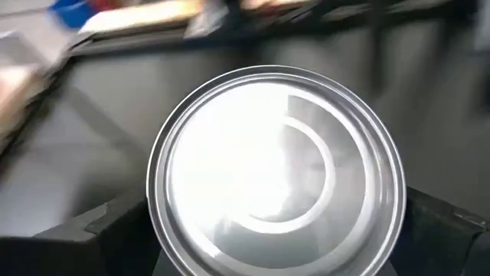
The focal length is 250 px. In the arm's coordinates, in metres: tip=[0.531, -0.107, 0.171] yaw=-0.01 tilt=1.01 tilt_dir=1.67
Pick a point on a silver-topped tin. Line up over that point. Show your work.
Silver-topped tin: at (276, 169)
Going straight down, the gripper lands at: (270, 183)
Gap right in the picture ~ 0.004 m
Gap up in the picture ~ -0.001 m
Picture right, in the arm's axes = (cos(yaw), sin(yaw)) = (cos(-0.01), sin(-0.01)) = (1.000, -0.010)
Picture up, in the arm's axes = (-sin(yaw), cos(yaw)) = (0.010, 1.000)
Move = gap right * picture right + gap up * picture up = 0.004 * (1.000, -0.010) + (-0.001) * (0.010, 1.000) = (0.004, -0.001) m
Target = tip + move = (0.531, -0.107) + (0.004, -0.001) = (0.535, -0.108) m
Length of the move = sqrt(0.004**2 + (-0.001)**2) = 0.004 m
Lined up before moving (within 0.02 m)? 0.004 < 0.02, so yes
